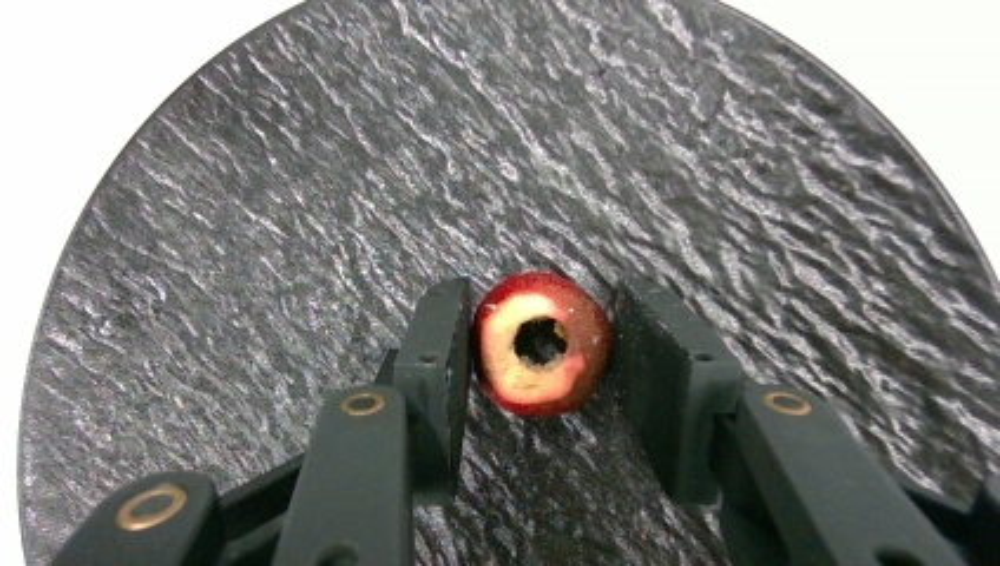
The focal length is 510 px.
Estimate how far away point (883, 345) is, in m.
0.096
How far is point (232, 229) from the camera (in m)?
0.122
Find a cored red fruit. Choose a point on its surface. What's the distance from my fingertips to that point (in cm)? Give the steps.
Where the fingertips would meet: at (539, 321), depth ≈ 11.2 cm
Cored red fruit: at (527, 312), depth ≈ 8.5 cm
Forward = object depth − fingertip depth = 8.5 − 11.2 = -2.7 cm
Right of the fingertips ≈ -0.4 cm
Down from the fingertips ≈ -0.4 cm
Straight-line distance = √(forward² + right² + down²) = √((-2.7)² + (-0.4)² + (-0.4)²) = 2.8 cm
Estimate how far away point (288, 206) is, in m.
0.122
